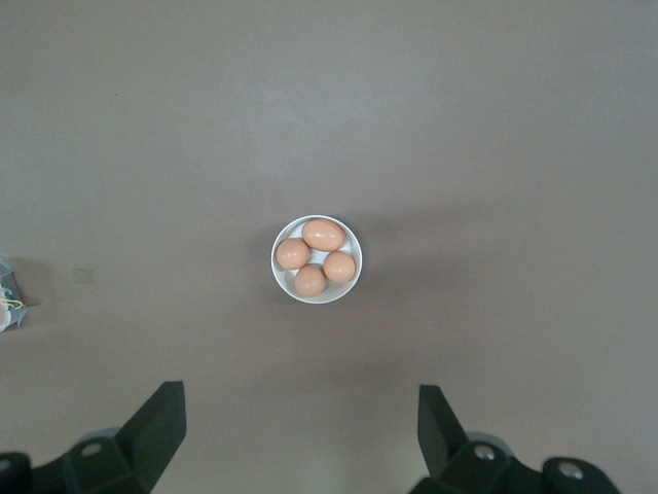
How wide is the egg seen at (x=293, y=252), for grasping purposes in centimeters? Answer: about 4.3 cm
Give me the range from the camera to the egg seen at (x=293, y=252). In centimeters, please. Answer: about 51.7 cm
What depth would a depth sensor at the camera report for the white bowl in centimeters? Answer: about 54.1 cm
